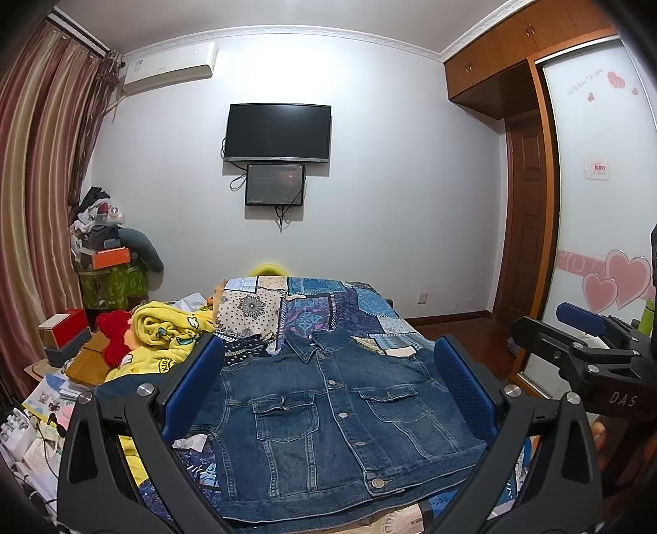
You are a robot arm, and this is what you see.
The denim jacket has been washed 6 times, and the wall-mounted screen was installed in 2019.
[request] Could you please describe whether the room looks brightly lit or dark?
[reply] The room looks fairly bright, with light spread evenly across the pale walls.
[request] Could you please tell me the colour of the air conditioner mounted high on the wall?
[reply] The air conditioner is white.
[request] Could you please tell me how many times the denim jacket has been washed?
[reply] 6 times
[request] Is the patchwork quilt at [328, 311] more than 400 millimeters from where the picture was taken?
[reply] yes
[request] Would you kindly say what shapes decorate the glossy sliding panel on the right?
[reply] Pink hearts
